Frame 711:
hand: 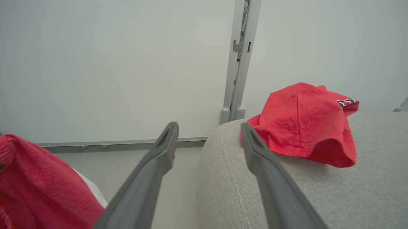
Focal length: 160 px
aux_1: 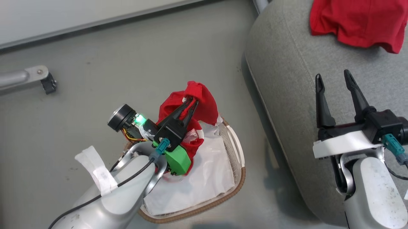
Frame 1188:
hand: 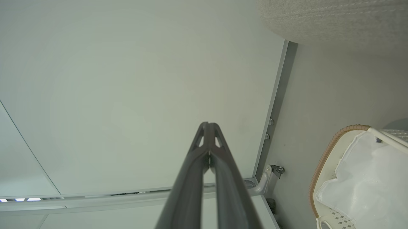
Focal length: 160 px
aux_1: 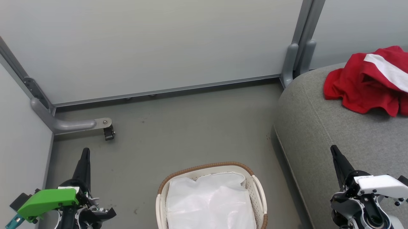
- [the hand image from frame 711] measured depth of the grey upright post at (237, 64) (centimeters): 59.6
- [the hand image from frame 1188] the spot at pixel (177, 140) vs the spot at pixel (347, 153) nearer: spot at pixel (347, 153)
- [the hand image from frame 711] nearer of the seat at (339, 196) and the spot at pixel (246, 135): spot at pixel (246, 135)
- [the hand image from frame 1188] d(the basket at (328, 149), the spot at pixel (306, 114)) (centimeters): 29.7
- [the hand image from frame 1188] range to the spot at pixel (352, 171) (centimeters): 37.3
